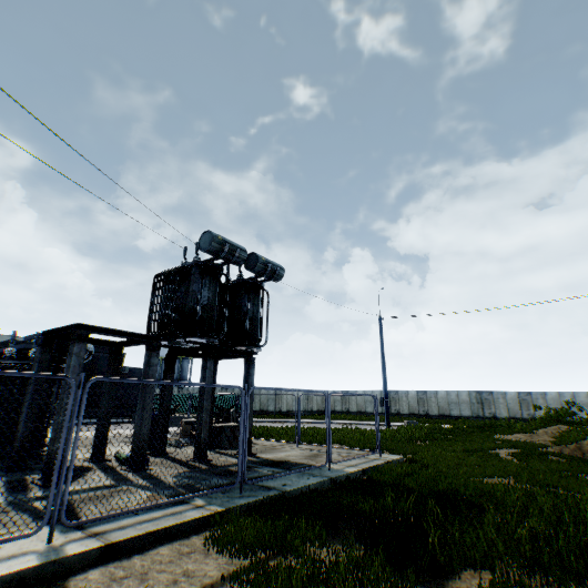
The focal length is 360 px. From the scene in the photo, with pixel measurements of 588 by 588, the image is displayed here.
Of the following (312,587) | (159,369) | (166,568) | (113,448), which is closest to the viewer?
(312,587)

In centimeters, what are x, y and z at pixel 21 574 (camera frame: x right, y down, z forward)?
(-313, 321, 409)

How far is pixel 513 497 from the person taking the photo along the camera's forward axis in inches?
300

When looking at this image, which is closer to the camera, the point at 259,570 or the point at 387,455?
the point at 259,570

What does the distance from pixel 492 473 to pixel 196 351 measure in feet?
32.2

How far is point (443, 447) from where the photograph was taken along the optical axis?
1471cm

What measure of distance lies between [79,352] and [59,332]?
145cm

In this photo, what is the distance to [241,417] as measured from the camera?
8.07 metres

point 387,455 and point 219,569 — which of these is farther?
point 387,455

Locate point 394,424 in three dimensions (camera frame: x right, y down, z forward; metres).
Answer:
(9.27, 12.20, 34.26)

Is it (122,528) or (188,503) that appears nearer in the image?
(122,528)

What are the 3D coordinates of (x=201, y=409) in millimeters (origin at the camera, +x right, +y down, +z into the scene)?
(-3097, 3834, 11784)

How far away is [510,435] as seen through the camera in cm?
1630

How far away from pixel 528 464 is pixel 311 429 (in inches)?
460

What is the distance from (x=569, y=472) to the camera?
10814 mm

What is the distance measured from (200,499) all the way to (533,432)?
15.6 metres

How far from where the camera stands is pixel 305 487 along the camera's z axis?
8.65 metres

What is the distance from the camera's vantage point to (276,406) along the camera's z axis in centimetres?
4501

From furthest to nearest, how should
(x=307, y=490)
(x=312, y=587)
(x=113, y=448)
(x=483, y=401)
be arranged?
(x=483, y=401)
(x=113, y=448)
(x=307, y=490)
(x=312, y=587)

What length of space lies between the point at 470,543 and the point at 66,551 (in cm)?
528

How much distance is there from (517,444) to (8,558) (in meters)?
16.0

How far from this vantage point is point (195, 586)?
424cm

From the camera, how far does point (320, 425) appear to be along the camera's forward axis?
33190mm
